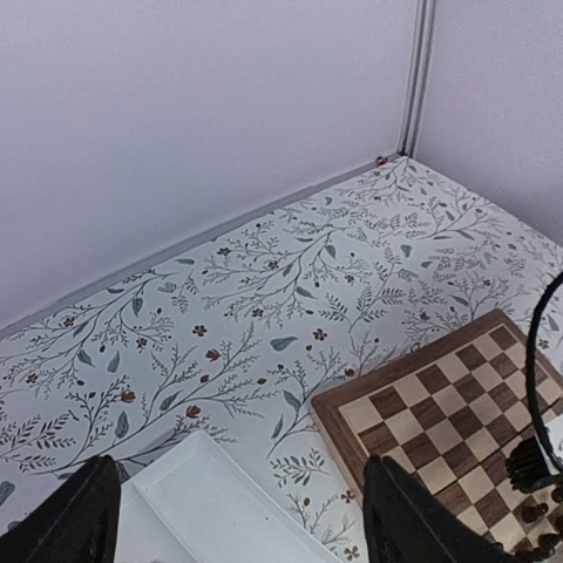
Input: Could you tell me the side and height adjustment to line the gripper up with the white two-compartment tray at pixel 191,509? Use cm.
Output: 4.3cm to the left and 23.7cm down.
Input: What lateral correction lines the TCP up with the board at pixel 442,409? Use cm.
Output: About 20.2cm to the right.
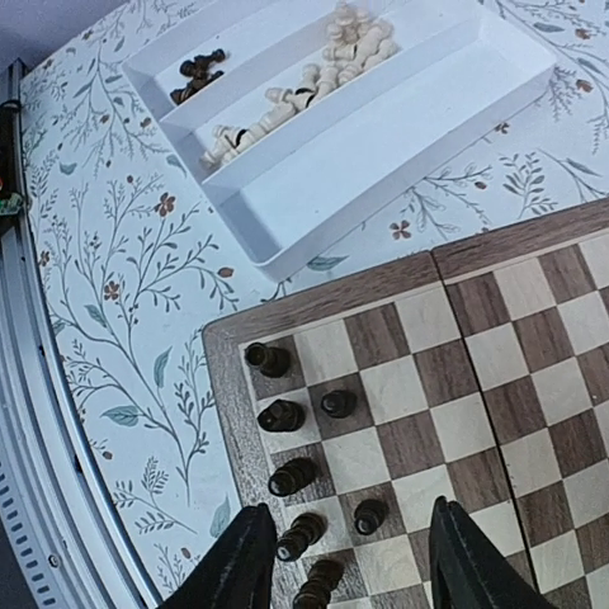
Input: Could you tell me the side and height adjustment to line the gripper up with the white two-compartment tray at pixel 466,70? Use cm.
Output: 9.8cm to the right and 12.5cm up.
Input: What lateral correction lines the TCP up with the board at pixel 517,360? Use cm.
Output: About 9.2cm to the right.
